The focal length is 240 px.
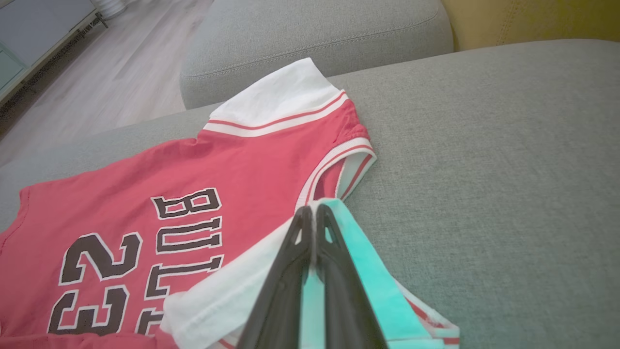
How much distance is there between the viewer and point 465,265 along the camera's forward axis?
145 millimetres

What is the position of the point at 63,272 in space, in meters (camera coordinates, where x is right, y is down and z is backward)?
(-0.222, 0.071, -0.204)

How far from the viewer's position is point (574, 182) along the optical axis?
0.157 m

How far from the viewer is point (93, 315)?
0.178 metres

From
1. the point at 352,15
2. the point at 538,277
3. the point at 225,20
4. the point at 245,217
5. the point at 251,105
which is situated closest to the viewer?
the point at 538,277

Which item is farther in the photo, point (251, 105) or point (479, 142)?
point (251, 105)

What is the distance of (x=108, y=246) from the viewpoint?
0.686 ft

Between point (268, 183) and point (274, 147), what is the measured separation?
4.2cm

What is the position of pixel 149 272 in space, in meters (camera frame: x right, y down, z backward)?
(-0.127, 0.062, -0.186)

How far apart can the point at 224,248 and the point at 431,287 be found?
0.144 m

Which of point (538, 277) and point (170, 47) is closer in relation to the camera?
point (538, 277)

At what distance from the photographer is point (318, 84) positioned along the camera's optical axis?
0.820 ft

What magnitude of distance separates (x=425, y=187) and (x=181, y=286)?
0.193 meters

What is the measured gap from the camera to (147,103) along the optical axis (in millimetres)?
1171

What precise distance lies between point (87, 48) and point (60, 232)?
287.3 centimetres

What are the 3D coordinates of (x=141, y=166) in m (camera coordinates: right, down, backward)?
(-0.177, -0.028, -0.248)

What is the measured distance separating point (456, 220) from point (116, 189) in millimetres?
313

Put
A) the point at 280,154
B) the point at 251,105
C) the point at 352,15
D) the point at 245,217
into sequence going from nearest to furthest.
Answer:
the point at 245,217
the point at 280,154
the point at 251,105
the point at 352,15

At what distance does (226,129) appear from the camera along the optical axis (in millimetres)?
248

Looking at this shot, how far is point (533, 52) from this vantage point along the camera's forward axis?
0.821 ft

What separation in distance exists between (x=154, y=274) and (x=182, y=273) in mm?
27

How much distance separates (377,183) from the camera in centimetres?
18.6
